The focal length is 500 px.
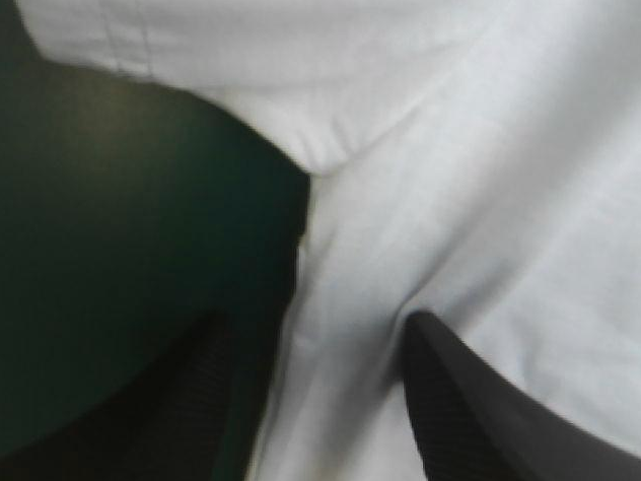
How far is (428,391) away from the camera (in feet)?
0.333

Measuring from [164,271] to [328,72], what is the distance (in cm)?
5.9

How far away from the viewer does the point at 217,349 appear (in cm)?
10.5

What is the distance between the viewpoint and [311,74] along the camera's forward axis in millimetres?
97

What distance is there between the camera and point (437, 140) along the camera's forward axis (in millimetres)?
105

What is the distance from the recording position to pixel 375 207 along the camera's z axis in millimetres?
110

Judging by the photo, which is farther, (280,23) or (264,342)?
(264,342)

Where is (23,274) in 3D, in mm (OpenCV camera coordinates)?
(-70, 8, 119)

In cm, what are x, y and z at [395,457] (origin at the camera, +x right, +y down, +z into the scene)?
(2.0, 5.7, 13.7)

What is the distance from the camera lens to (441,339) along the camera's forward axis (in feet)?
0.334

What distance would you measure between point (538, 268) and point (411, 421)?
45mm

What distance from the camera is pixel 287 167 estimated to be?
0.109 meters

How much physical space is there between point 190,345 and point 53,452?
3.5cm

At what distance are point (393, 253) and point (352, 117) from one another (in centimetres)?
3.3

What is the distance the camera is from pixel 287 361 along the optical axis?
12.5 cm

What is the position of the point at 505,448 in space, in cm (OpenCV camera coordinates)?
(2.4, 2.7, 6.8)

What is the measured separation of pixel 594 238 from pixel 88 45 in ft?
0.368

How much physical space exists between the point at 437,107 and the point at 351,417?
0.081 metres

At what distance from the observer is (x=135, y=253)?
117 mm
